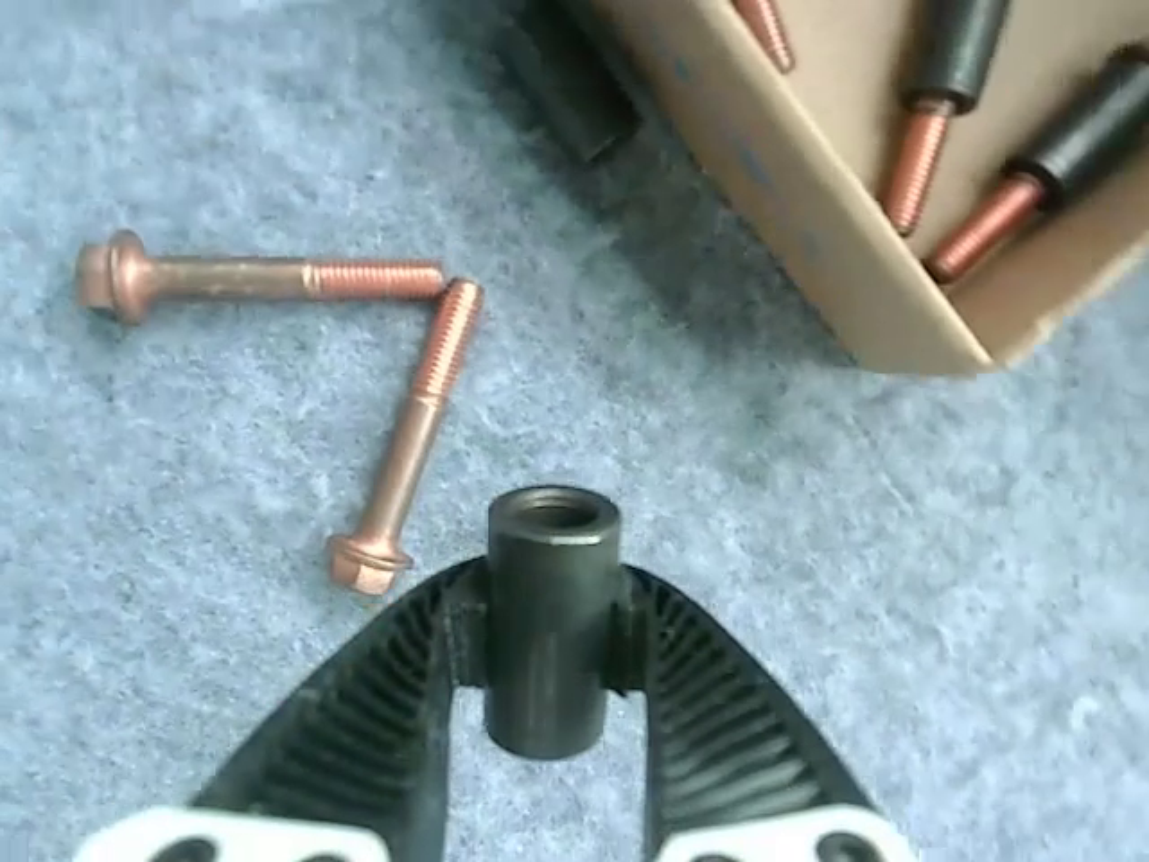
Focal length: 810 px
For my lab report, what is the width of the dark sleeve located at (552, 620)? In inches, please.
0.7 in

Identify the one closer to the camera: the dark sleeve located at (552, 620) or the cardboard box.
the dark sleeve

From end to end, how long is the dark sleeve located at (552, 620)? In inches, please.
1.5 in

